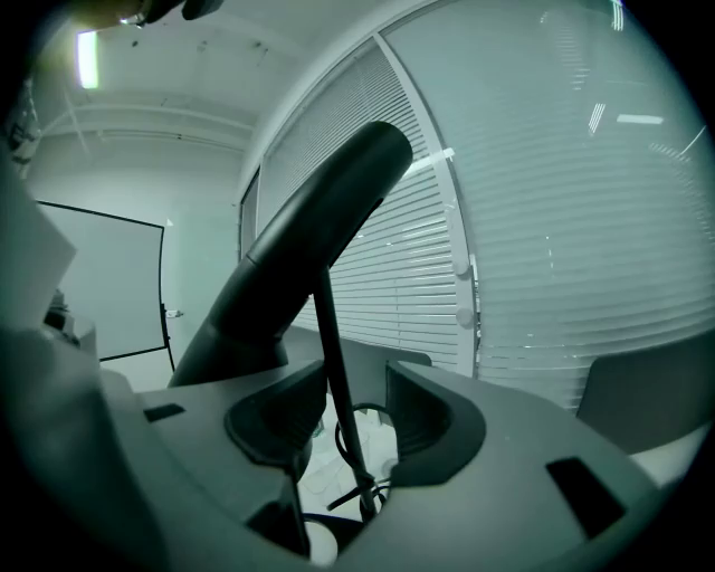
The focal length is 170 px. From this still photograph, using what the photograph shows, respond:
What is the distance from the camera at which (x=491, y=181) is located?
253 millimetres

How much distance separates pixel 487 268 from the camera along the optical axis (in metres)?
0.27

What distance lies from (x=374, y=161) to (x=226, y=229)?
2.41m

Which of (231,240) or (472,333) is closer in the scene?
(472,333)

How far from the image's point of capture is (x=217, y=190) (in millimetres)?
1688

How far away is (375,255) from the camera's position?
461mm

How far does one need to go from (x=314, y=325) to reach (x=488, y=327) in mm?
574

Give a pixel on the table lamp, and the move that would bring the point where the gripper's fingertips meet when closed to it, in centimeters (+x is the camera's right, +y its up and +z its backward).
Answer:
(303,257), offset (-2.1, 6.6, 2.3)

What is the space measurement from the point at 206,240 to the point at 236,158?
140.1 cm

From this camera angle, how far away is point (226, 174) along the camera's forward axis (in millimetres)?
1768

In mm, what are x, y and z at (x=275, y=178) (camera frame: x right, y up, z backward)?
(-562, 706, -975)

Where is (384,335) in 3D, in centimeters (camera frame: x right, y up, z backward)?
(7.2, -14.6, -44.2)

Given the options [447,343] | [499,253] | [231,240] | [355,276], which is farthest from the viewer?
[231,240]

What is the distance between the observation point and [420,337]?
374 millimetres

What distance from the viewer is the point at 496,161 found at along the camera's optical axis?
0.24 metres

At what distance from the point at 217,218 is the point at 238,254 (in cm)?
55.0

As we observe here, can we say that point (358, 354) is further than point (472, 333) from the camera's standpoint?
Yes

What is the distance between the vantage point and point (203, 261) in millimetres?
1548
